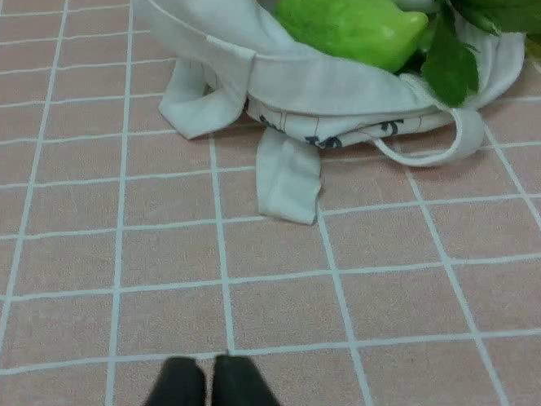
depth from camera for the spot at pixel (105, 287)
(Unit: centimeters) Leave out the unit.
31.6

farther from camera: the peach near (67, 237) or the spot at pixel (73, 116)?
Not visible.

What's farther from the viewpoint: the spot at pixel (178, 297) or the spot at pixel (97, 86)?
spot at pixel (97, 86)

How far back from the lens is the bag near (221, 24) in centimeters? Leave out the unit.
32.4

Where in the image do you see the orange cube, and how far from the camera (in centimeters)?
No orange cube in this image.

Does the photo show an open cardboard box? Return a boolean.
False

